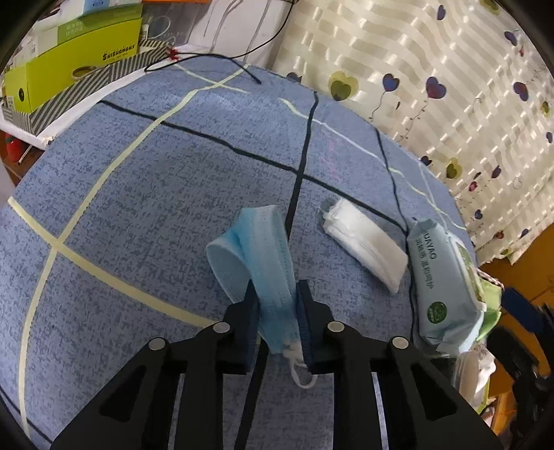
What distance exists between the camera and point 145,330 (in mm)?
100

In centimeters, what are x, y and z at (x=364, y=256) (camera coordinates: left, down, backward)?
(-8.0, 2.1, -17.8)

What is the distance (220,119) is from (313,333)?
0.232 meters

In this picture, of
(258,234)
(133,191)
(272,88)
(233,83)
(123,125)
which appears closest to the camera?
(258,234)

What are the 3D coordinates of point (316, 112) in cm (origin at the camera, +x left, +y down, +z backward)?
(-7.1, -20.8, -32.3)

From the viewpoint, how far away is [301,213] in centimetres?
19.0

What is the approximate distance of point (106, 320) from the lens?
90mm

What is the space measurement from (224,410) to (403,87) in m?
0.631

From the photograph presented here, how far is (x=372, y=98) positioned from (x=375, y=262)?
417mm

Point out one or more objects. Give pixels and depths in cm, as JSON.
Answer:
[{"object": "blue checked tablecloth", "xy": [139, 208], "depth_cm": 13.3}, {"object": "folded blue face mask", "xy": [267, 263], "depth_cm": 10.0}]

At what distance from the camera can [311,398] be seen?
0.113 meters

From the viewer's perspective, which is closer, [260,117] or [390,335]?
[390,335]

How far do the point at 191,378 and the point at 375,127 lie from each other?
53.9 centimetres

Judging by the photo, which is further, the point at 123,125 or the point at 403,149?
the point at 403,149

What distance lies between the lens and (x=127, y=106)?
17.2 cm

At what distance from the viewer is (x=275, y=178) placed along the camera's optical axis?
0.198 m

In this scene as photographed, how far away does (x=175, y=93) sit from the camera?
0.699ft

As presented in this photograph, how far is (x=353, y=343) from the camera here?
66 millimetres
